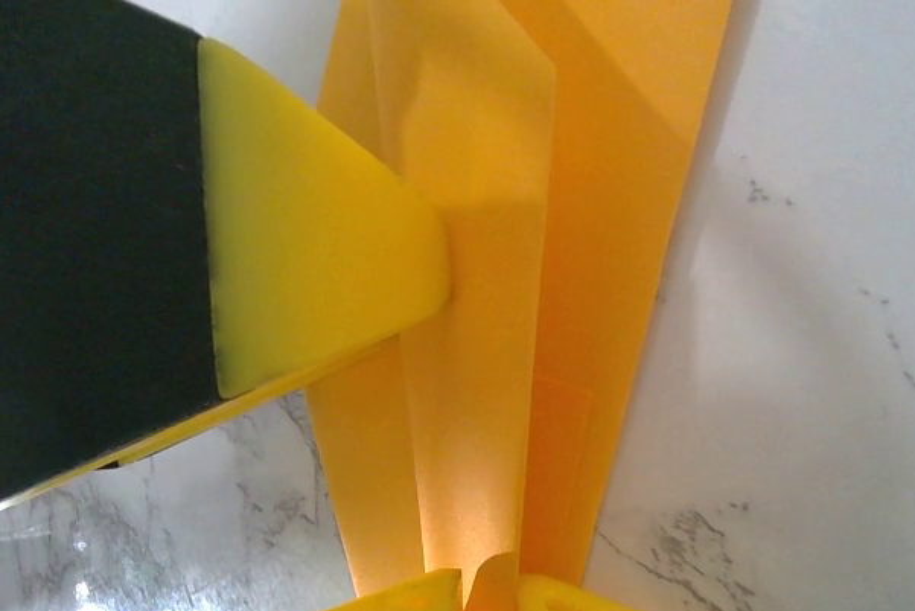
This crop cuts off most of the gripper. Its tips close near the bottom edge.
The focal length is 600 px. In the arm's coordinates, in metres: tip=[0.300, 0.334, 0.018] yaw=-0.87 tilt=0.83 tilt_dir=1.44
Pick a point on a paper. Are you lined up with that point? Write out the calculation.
Paper: at (487, 305)
Spot straight below the gripper: (490, 602)
Gap right in the image ≈ 0.005 m
Gap up in the image ≈ 0.045 m
Image right, in the arm's axes = (cos(yaw), sin(yaw)) = (cos(-0.87), sin(-0.87)) = (0.645, -0.764)
Image up, in the arm's axes = (-sin(yaw), cos(yaw)) = (0.764, 0.645)
Move = gap right * image right + gap up * image up = 0.005 * (0.645, -0.764) + 0.045 * (0.764, 0.645) = (0.038, 0.025) m
New position = tip + move = (0.300, 0.334) + (0.038, 0.025) = (0.338, 0.359) m
Distance to move = sqrt(0.038^2 + 0.025^2) = 0.045 m
Lined up (within 0.02 m)? 0.045 >= 0.02, so no
